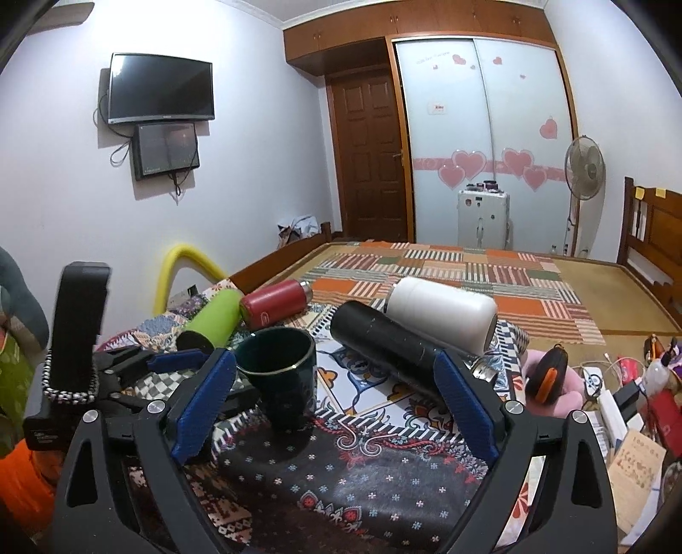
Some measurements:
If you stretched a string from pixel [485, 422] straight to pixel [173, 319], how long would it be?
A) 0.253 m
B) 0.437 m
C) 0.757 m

C) 0.757 m

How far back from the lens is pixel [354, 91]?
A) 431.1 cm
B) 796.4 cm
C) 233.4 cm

C) 233.4 cm

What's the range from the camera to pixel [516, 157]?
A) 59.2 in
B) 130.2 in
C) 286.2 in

A) 59.2 in

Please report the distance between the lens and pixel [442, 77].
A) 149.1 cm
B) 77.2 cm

A) 149.1 cm

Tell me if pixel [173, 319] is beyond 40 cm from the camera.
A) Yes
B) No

A) Yes

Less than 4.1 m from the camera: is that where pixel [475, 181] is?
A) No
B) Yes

B) Yes

